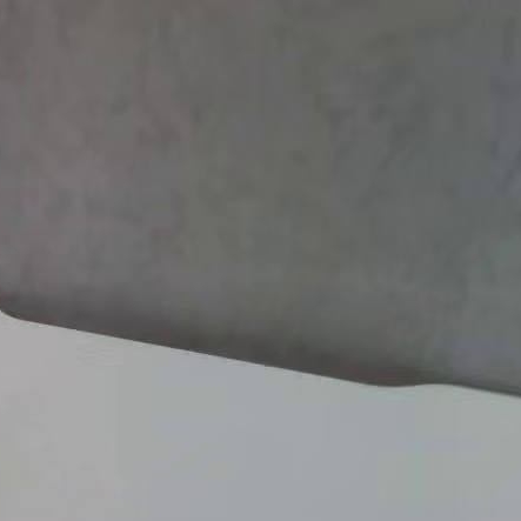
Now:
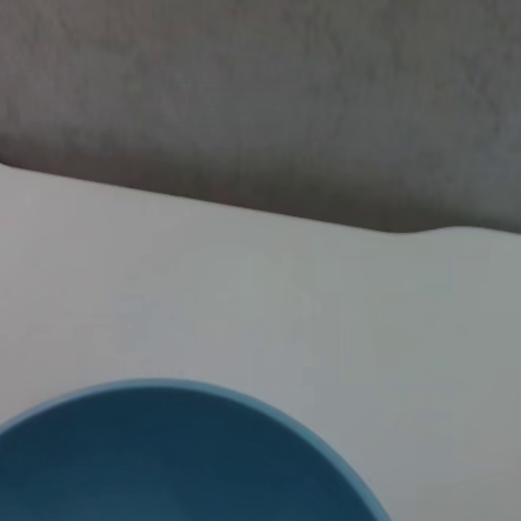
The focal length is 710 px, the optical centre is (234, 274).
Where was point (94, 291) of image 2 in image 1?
[99, 423]
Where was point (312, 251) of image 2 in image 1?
[304, 397]
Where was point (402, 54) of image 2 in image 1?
[382, 228]
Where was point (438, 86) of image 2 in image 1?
[412, 256]
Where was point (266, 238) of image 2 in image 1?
[260, 385]
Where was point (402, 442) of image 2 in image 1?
out of view
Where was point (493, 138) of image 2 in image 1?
[462, 302]
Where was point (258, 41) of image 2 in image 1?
[257, 214]
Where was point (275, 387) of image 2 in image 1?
[278, 510]
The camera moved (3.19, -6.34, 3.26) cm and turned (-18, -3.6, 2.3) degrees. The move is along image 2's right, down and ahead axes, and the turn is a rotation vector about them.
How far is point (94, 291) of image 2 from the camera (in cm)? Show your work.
In image 1: (99, 423)
Lens distortion: small
Without the rotation = (99, 423) rotated by (18, 3.6, -2.3) degrees = (148, 201)
Disparity in y = 201 - 291 = -90 px
Pixels from centre = 201 - 274 = -73 px
Depth = (focal length · move down - pixels from centre · move ahead) / disparity = (710 · (-6.34) - (-73) · 3.26) / (-90) = (-4501.4 - (-237.98)) / (-90) = -4263.42 / (-90) = 47.4 cm
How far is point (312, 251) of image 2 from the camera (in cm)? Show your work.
In image 1: (304, 397)
Lens distortion: small
Without the rotation = (304, 397) rotated by (18, 3.6, -2.3) degrees = (350, 168)
Disparity in y = 168 - 251 = -83 px
Pixels from centre = 168 - 274 = -106 px
Depth = (focal length · move down - pixels from centre · move ahead) / disparity = (710 · (-6.34) - (-106) · 3.26) / (-83) = (-4501.4 - (-345.56)) / (-83) = -4155.84 / (-83) = 50.1 cm
